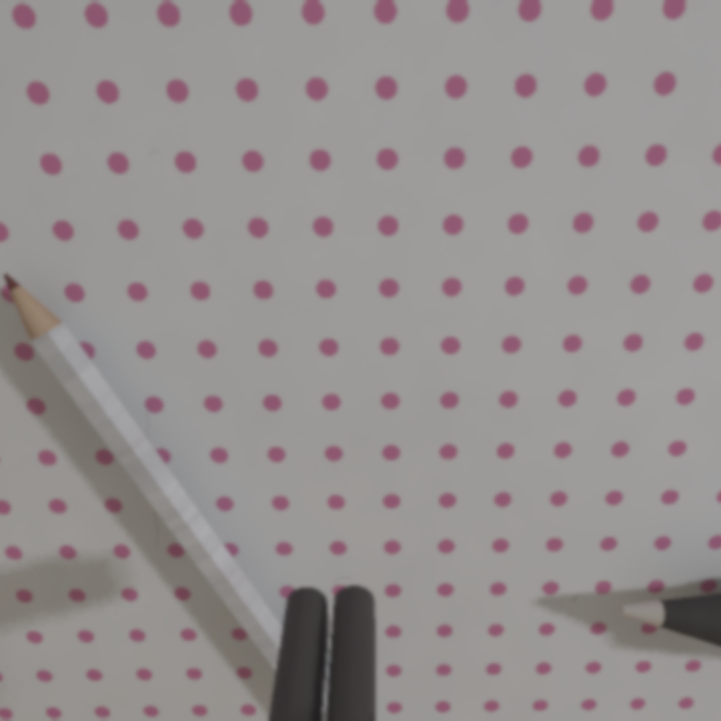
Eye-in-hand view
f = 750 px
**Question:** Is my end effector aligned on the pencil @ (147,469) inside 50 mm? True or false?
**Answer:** true

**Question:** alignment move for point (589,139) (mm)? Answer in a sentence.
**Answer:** Centering the claw on point (589,139) means moving it 43 mm to the right and 73 mm up.

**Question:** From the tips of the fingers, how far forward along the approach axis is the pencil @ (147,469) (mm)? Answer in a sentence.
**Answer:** Moving straight along its axis, the tool tip reaches the level of the pencil @ (147,469) after 23 mm.

